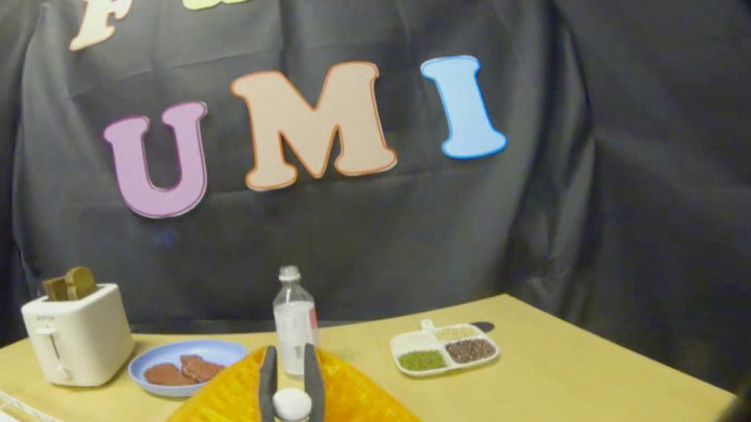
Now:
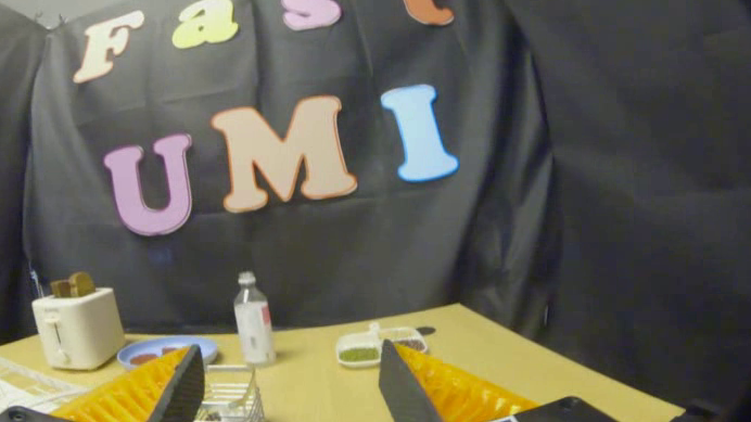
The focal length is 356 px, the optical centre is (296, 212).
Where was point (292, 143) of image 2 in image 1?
[324, 112]
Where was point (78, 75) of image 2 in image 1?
[75, 42]
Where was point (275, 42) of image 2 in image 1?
[301, 4]
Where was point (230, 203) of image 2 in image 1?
[253, 180]
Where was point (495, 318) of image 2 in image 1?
[549, 312]
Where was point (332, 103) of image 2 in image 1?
[368, 70]
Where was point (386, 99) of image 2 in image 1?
[427, 68]
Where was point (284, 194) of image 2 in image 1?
[316, 170]
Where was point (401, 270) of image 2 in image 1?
[444, 257]
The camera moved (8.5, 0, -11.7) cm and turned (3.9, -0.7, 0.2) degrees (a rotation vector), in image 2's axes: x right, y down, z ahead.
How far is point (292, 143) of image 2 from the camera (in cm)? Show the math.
Match in image 1: (324, 112)
Lens distortion: too large to triangulate
Depth by eye ≈ 95.1 cm
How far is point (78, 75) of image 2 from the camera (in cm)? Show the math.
Match in image 1: (75, 42)
Lens distortion: too large to triangulate
Depth by eye ≈ 106.0 cm
